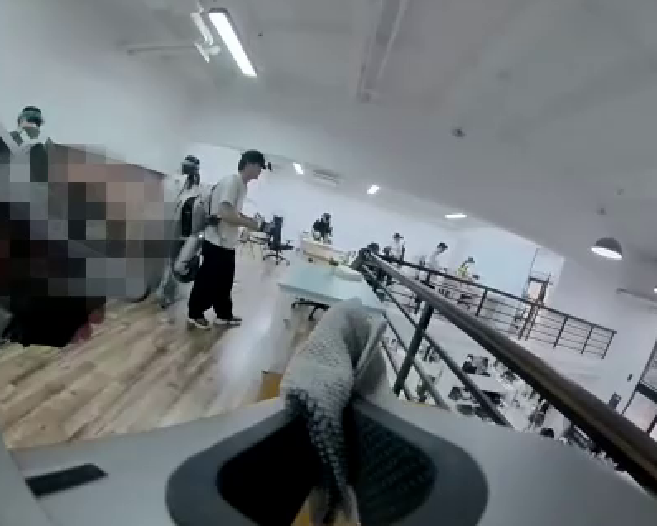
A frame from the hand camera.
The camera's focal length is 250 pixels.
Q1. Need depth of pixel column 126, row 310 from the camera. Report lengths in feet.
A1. 6.6 ft

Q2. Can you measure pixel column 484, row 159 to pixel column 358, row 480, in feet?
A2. 14.4 ft

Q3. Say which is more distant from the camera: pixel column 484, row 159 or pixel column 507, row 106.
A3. pixel column 484, row 159

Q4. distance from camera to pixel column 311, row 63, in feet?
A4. 9.6 ft

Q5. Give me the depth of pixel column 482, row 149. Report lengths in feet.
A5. 10.9 ft

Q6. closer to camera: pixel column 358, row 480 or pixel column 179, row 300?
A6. pixel column 358, row 480

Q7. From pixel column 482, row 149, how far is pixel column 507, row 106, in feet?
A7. 2.6 ft

